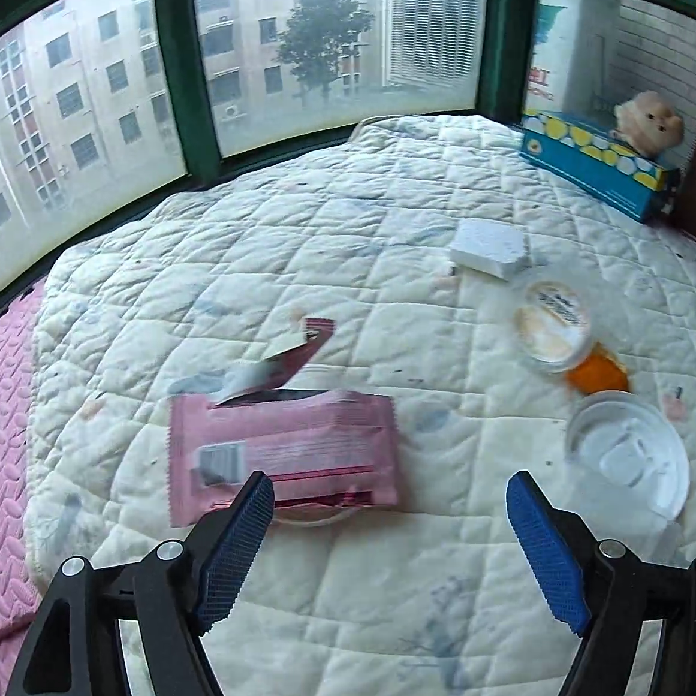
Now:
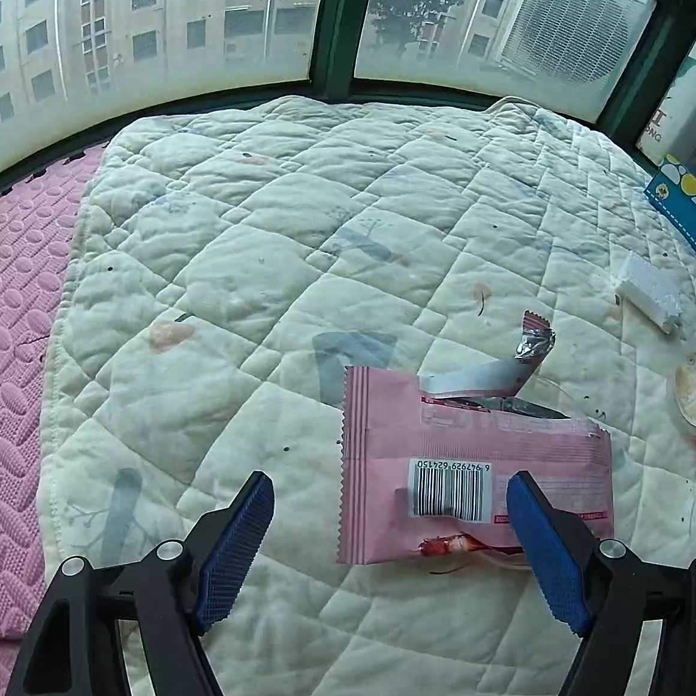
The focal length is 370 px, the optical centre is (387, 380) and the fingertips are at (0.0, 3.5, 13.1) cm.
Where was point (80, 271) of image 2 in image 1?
[39, 380]
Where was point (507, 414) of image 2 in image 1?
[268, 403]
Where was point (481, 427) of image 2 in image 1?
[243, 417]
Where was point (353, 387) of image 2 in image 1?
[175, 411]
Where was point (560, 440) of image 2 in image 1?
[306, 412]
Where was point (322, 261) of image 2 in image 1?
[183, 330]
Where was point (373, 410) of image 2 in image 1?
[184, 422]
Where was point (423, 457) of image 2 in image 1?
[205, 445]
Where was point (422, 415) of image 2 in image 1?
[207, 418]
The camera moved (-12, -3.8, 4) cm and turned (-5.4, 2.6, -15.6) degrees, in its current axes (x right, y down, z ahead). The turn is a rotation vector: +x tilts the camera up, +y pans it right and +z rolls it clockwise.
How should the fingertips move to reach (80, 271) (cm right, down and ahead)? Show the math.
Match in image 1: (39, 380)
Lens distortion: too large to triangulate
Depth by eye ~ 16.7 cm
Right of the camera ~ -19.6 cm
Down from the camera ~ -7.0 cm
Offset = (right, down, depth) - fingertips = (-19.6, -7.0, 16.7) - (0.0, 3.5, 13.1) = (-19.6, -10.5, 3.6) cm
Would closing now pinch that exact spot? no
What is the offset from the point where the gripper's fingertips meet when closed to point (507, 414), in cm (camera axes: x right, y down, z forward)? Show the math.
Match in image 1: (268, 403)
Lens distortion: small
Without the rotation = (268, 403) rotated by (5.4, -2.6, 15.6) degrees = (252, 333)
Parallax in x = 252 - 507 = -255 px
Pixels from centre = 252 - 387 = -135 px
Depth = (focal length * move right - pixels from centre * move ahead) / parallax = (370 * (-12) - (-135) * 4) / (-255) = (-4440 - (-540)) / (-255) = -3900 / (-255) = 15.3 cm
Right of the camera ~ 5.2 cm
Down from the camera ~ 1.5 cm
Offset = (right, down, depth) - fingertips = (5.2, 1.5, 15.3) - (0.0, 3.5, 13.1) = (5.2, -2.0, 2.2) cm
Would closing now pinch that exact spot? no
